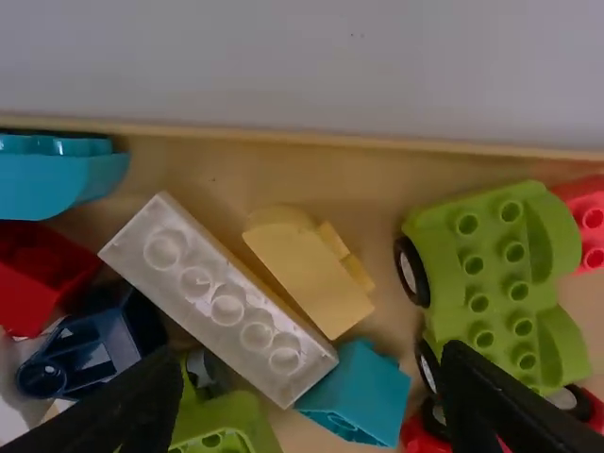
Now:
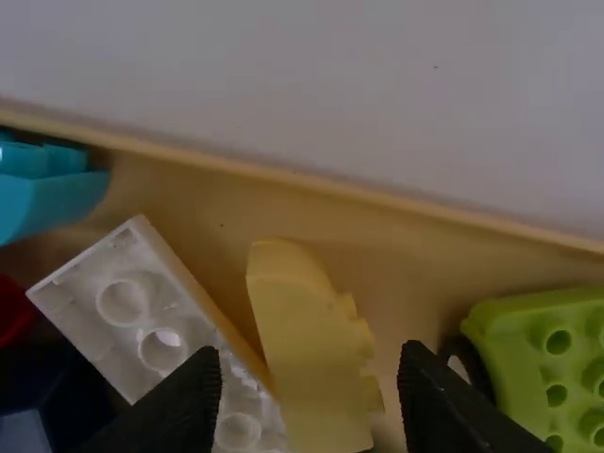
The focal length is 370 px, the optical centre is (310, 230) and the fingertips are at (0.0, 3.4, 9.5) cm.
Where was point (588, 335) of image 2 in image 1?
[492, 216]
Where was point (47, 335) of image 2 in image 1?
[110, 278]
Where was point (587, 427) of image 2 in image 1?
[504, 286]
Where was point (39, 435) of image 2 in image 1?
[122, 326]
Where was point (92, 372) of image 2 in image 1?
[149, 304]
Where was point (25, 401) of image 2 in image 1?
[110, 304]
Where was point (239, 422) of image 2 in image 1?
[258, 329]
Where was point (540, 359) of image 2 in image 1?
[456, 240]
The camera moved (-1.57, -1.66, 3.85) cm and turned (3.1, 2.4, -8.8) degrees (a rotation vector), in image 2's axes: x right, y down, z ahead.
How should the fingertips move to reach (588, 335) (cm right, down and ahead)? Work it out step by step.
Same point in image 1: (492, 216)
Lens distortion: small
Without the rotation = (492, 216) rotated by (-3.1, -2.4, 8.8) degrees = (472, 262)
Shift in x = 472 − 588 = -116 px
Pixels from centre = 472 − 310 = 162 px
Depth = (focal length × move right − pixels from centre × move ahead) / shift = (370 × (-1.57) − 162 × 3.85) / (-116) = (-580.9 − 623.7) / (-116) = -1204.6 / (-116) = 10.4 cm
Right of the camera ≈ 8.0 cm
Down from the camera ≈ 3.0 cm
Offset = (right, down, depth) − fingertips = (8.0, 3.0, 10.4) − (0.0, 3.4, 9.5) = (8.0, -0.4, 0.9) cm
Between the fingers? no
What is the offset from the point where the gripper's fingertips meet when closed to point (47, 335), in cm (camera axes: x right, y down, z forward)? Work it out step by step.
Same point in image 1: (110, 278)
Lens distortion: small
Without the rotation = (110, 278) rotated by (-3.1, -2.4, 8.8) degrees = (81, 266)
Shift in y = 266 − 335 = -69 px
Pixels from centre = 266 − 230 = 36 px
Depth = (focal length × move down − pixels from centre × move ahead) / shift = (370 × (-1.66) − 36 × 3.85) / (-69) = (-614.2 − 138.6) / (-69) = -752.8 / (-69) = 10.9 cm
Right of the camera = (x − centre x) × depth / focal length = (47 − 310) × 10.9 / 370 = -7.7 cm
Down from the camera = (y − centre y) × depth / focal length = (335 − 230) × 10.9 / 370 = 3.1 cm
Offset = (right, down, depth) − fingertips = (-7.7, 3.1, 10.9) − (0.0, 3.4, 9.5) = (-7.7, -0.3, 1.4) cm
Between the fingers? no
